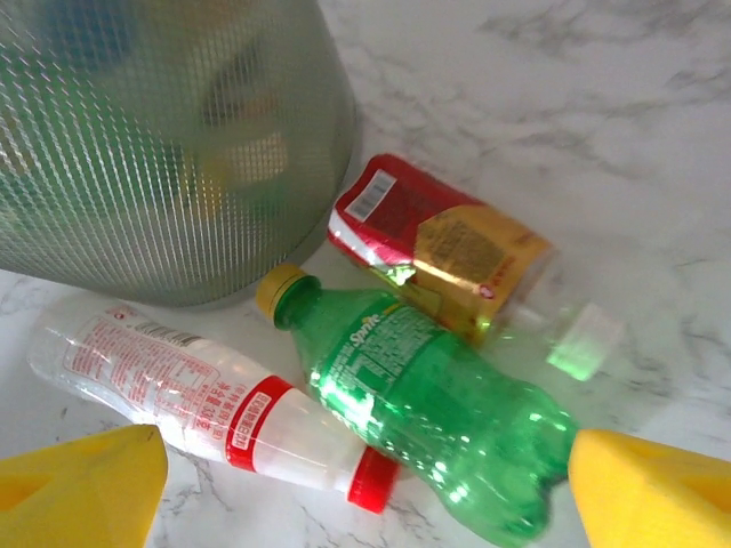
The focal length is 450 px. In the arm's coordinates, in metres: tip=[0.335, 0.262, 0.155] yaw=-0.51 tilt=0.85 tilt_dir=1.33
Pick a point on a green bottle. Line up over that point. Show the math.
Green bottle: pixel (478, 433)
Where the gripper would land: (434, 453)
Offset right in the image ~ 0.017 m
Offset up in the image ~ 0.007 m
Image right, in the arm's axes = (cos(yaw), sin(yaw)) = (cos(-0.51), sin(-0.51)) = (0.873, -0.488)
Image up, in the arm's axes = (-sin(yaw), cos(yaw)) = (0.488, 0.873)
Move = offset right * image right + offset up * image up = 0.017 * (0.873, -0.488) + 0.007 * (0.488, 0.873) = (0.018, -0.002) m
Goal = tip + move = (0.335, 0.262) + (0.018, -0.002) = (0.353, 0.260) m
Length of the move = sqrt(0.018**2 + (-0.002)**2) = 0.018 m
Lined up before the move (within 0.02 m)? 0.018 < 0.02, so yes
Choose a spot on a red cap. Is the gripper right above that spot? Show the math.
Red cap: pixel (374, 480)
Where the gripper would land: (434, 453)
Offset right in the image ~ -0.031 m
Offset up in the image ~ -0.012 m
Image right, in the arm's axes = (cos(yaw), sin(yaw)) = (cos(-0.51), sin(-0.51)) = (0.873, -0.488)
Image up, in the arm's axes = (-sin(yaw), cos(yaw)) = (0.488, 0.873)
Move = offset right * image right + offset up * image up = -0.031 * (0.873, -0.488) + (-0.012) * (0.488, 0.873) = (-0.033, 0.005) m
Goal = tip + move = (0.335, 0.262) + (-0.033, 0.005) = (0.302, 0.267) m
Length of the move = sqrt((-0.033)**2 + 0.005**2) = 0.033 m
Lined up (within 0.02 m)? 0.033 >= 0.02, so no
